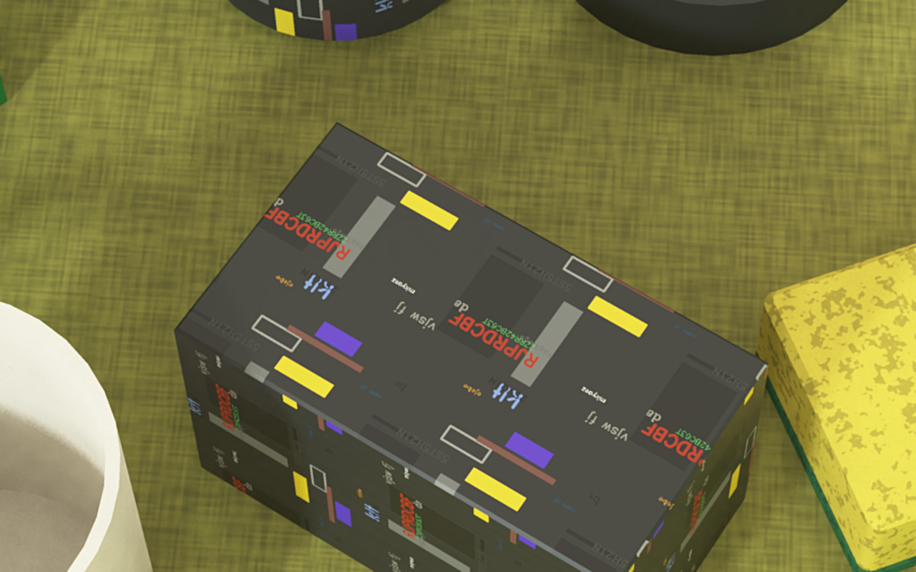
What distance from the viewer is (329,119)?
79.2cm

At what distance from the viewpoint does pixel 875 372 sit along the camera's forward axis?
0.72 meters

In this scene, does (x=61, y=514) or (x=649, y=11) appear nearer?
(x=61, y=514)

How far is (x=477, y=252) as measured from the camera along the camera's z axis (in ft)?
2.26

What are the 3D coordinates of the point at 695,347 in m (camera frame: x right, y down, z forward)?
(0.053, 0.014, 0.676)

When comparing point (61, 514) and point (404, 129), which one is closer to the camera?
point (61, 514)

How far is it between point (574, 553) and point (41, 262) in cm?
18.9

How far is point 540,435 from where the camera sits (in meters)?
0.67

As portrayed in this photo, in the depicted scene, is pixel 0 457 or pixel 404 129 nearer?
pixel 0 457

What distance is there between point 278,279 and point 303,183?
0.03 meters

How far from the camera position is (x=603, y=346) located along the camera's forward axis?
0.68m

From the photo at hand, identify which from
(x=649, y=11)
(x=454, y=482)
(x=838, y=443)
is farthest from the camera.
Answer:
(x=649, y=11)

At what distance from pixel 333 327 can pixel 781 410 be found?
0.13 m

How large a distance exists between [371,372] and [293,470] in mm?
45

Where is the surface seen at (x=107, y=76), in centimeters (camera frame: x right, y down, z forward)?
(-9.2, -5.5, 79.9)

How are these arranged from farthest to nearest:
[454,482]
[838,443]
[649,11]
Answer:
[649,11]
[838,443]
[454,482]

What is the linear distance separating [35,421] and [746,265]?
7.43 inches

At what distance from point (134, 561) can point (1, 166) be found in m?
0.16

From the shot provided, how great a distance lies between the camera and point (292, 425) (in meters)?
0.68

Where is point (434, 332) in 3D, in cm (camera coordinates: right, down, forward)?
(-0.5, 1.0, 67.8)

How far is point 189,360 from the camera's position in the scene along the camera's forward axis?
68.9cm

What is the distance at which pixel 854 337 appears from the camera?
72.2cm

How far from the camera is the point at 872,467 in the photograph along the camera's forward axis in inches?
27.79
